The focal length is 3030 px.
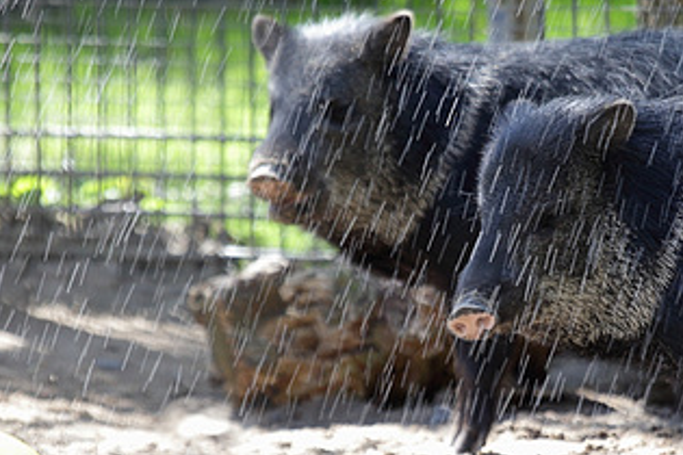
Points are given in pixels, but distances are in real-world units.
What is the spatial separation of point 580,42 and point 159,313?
12.7ft

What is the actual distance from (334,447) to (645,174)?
2685 millimetres

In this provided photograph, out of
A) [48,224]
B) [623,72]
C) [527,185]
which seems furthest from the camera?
[48,224]

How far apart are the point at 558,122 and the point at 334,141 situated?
2.45 metres

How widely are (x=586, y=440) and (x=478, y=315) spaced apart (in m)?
3.03

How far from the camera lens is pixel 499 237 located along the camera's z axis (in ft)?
25.2

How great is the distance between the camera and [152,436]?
1047 centimetres

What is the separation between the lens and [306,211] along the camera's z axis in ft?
33.2

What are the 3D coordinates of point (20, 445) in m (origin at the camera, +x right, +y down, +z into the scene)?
(-0.76, 0.51, 7.19)

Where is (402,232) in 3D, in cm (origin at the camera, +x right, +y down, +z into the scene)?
(20, 2, 1006)

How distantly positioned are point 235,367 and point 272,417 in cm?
23

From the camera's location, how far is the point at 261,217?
44.7ft

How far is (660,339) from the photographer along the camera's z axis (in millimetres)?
7654

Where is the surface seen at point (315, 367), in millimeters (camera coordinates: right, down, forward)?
(-96, 516, 11180)

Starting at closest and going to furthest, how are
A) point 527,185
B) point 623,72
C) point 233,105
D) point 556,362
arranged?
point 527,185 < point 623,72 < point 556,362 < point 233,105

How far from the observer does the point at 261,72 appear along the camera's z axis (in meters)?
18.9

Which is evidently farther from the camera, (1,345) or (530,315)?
(1,345)

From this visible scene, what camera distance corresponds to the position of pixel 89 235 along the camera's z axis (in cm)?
1436

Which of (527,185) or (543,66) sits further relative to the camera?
(543,66)

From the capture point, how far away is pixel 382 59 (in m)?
10.2

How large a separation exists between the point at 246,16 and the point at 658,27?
5912mm

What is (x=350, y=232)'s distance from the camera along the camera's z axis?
33.6 ft

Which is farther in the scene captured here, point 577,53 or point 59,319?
point 59,319
